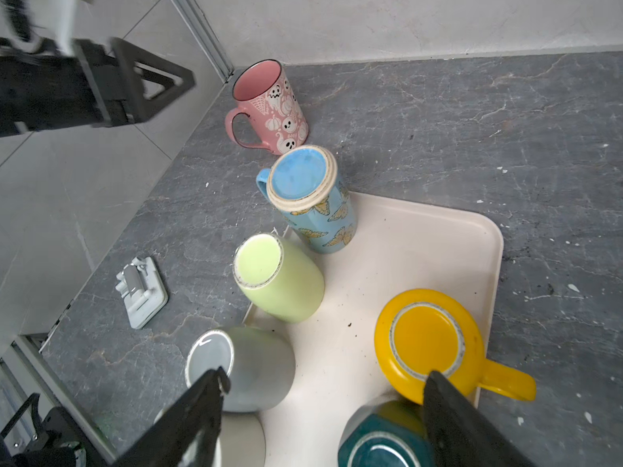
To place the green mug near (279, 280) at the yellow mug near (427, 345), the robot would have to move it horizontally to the right in the image.
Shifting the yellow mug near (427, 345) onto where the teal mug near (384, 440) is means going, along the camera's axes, 0.04 metres left, 0.04 metres down and 0.03 metres back.
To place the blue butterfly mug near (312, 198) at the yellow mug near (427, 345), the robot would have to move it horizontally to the right in the image.
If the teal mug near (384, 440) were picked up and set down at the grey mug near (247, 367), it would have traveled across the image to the left.
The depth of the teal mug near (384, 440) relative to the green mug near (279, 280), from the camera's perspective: closer.
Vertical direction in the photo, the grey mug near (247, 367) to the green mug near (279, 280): up.
